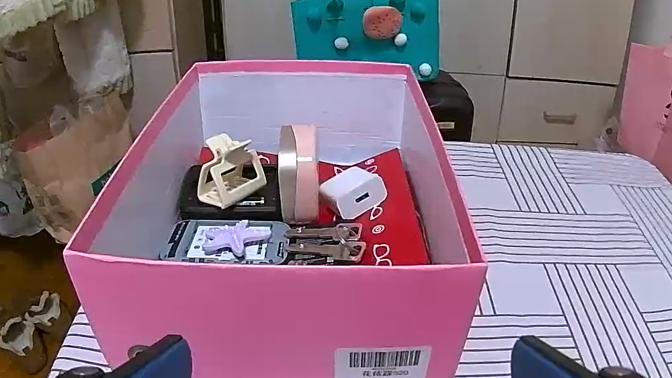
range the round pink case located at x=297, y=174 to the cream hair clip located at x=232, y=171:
7 centimetres
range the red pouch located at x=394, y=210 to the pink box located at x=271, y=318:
19 centimetres
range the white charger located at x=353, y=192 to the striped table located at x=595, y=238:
23 centimetres
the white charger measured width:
5 centimetres
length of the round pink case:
8 centimetres
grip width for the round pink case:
3 centimetres
